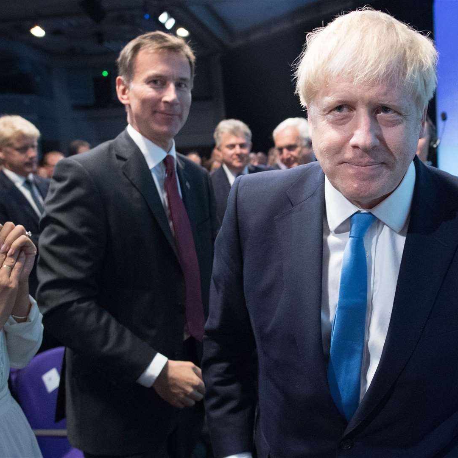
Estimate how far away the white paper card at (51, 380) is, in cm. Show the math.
Edges: (47, 371), (56, 389)
True span ≈ 9.0 cm
Span in the image = sqrt((56 - 47)^2 + (389 - 371)^2) = 20 px
Focal length ≈ 470 px
Depth = focal length * true span / span in the image = 470 * 9.0 / 20 = 211.5 cm
